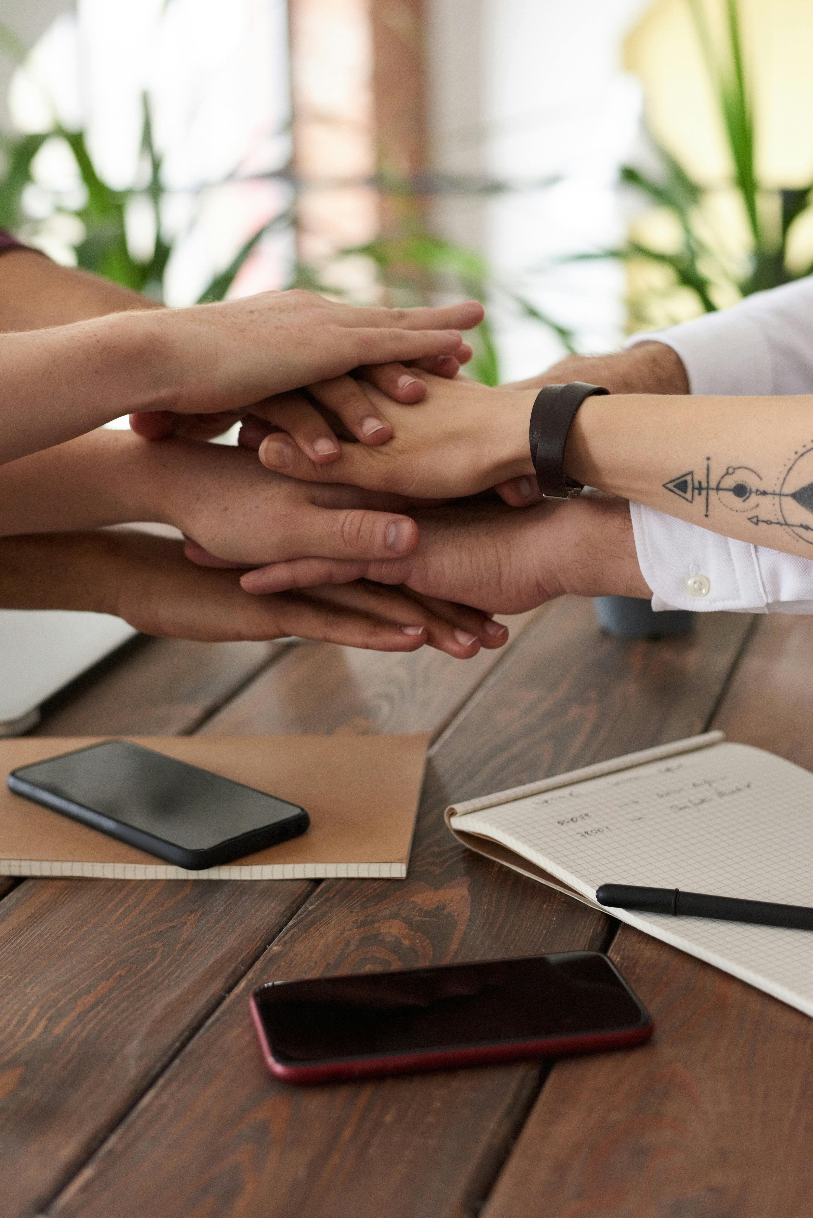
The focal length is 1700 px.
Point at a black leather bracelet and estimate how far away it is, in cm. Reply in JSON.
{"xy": [556, 435], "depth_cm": 78.8}
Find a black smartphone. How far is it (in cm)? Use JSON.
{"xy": [445, 1017], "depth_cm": 61.8}
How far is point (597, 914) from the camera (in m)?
0.686
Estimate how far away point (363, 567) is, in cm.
85.3
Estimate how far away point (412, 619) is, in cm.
86.6
